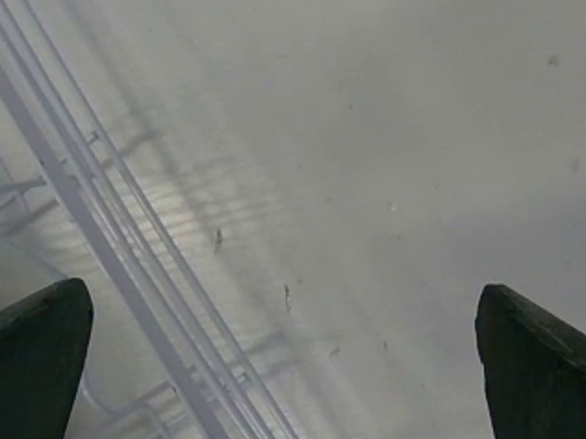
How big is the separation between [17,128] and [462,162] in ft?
0.626

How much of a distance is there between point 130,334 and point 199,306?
0.109 feet

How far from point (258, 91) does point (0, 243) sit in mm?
131

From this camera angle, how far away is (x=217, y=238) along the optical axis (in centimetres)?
30.2

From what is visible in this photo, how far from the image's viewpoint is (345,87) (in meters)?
0.290

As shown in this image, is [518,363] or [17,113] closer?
[518,363]

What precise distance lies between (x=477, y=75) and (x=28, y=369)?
0.212 m

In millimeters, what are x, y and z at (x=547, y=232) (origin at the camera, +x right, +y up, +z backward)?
(97, -5, -276)

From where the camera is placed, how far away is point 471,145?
0.280m

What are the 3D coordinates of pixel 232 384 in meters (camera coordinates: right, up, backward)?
(-0.025, -0.068, -0.301)

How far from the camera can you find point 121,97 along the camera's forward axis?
12.14 inches

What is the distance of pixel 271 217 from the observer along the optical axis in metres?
0.297

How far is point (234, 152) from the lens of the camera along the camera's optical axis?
299 mm

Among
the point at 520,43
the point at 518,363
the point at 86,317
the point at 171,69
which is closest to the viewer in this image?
the point at 518,363

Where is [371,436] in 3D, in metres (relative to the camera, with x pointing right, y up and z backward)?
(0.032, -0.087, -0.293)

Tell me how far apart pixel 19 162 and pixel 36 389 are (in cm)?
21.8

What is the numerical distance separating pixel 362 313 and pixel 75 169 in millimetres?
137

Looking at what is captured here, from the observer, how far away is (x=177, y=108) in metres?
0.304

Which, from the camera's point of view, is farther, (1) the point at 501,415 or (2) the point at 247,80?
(2) the point at 247,80

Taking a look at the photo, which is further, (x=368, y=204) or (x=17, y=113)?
(x=17, y=113)

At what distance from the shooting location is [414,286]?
0.287m

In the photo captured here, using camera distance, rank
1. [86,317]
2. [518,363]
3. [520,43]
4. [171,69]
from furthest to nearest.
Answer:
[171,69], [520,43], [86,317], [518,363]

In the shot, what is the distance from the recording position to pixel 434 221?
0.284 metres
